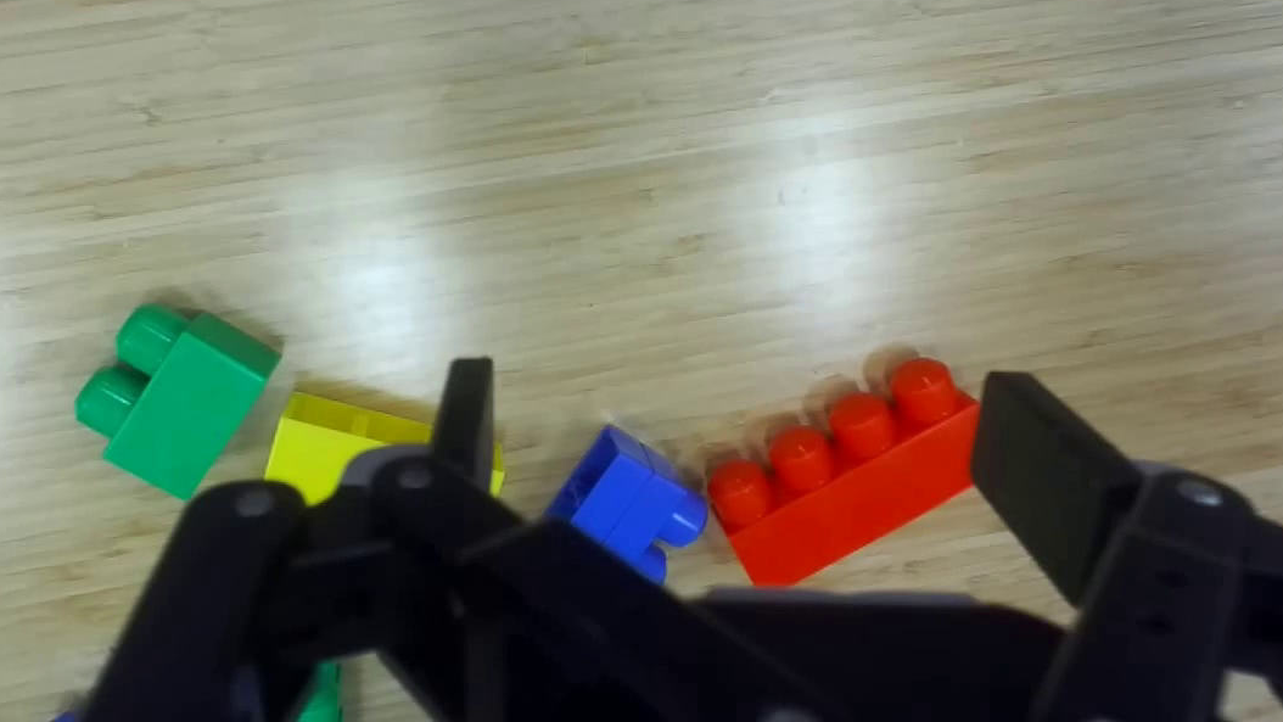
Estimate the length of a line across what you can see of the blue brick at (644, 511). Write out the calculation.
Physical size ≈ 6.3 cm
Opposite edges: (576, 467), (692, 542)
Size in the image = √((692 − 576)² + (542 − 467)²) = 138 px
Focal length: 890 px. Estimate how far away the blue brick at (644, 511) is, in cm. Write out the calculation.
Depth = focal length × physical size / size in the image = 890 × 6.3 / 138 = 40.6 cm
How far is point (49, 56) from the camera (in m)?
0.343
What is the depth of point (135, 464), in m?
0.355
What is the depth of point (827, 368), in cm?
42.3
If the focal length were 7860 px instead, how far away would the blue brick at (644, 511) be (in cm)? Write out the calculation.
Depth = focal length × physical size / size in the image = 7860 × 6.3 / 138 = 358.8 cm
